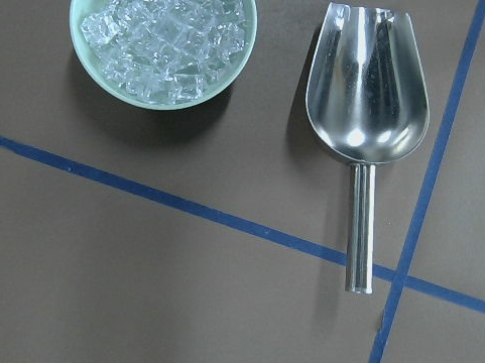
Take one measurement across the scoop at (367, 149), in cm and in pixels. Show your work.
Physical span ≈ 23.6 cm
Edge pixels: (367, 8), (367, 292)
Span in the image = 292 - 8 = 284 px
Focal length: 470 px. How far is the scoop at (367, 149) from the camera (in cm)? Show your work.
Depth = focal length * physical span / span in the image = 470 * 23.6 / 284 = 39.1 cm
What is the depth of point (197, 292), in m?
0.378
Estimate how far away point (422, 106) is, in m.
0.367
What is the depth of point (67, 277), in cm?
37.2
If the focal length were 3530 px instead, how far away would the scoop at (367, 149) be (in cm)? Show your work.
Depth = focal length * physical span / span in the image = 3530 * 23.6 / 284 = 293.3 cm
